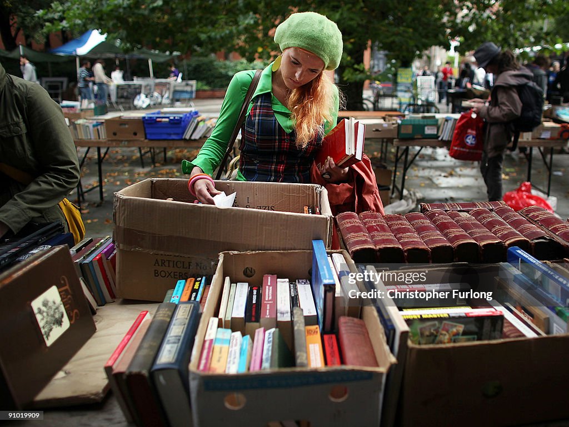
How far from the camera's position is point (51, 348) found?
1356mm

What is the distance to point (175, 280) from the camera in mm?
1745

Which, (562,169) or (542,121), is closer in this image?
(542,121)

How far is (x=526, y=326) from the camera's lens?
1.36 m

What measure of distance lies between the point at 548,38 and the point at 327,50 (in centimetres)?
716

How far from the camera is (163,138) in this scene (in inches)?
224

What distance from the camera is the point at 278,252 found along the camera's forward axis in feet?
5.37

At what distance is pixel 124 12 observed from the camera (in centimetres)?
684

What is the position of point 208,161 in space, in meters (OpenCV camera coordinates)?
(-0.41, -0.29, 2.20)

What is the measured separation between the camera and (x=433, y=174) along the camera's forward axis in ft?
26.1

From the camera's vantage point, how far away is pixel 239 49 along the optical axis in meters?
6.94

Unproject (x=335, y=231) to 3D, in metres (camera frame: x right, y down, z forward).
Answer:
(0.26, 0.09, 2.07)

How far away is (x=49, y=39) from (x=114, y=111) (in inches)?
368

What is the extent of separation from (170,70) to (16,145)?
70.7 feet

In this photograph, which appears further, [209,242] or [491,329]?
[209,242]

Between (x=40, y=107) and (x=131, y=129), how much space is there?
384 centimetres

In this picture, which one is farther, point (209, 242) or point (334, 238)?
point (334, 238)

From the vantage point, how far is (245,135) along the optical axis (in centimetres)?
228

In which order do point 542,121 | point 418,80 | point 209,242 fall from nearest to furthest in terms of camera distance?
point 209,242, point 542,121, point 418,80

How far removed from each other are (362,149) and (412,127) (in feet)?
13.1

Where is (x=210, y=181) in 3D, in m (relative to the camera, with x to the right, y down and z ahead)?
(-0.37, -0.16, 2.00)

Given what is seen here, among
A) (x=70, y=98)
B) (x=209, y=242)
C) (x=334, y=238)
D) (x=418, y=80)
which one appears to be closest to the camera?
(x=209, y=242)

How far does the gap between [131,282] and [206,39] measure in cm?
585
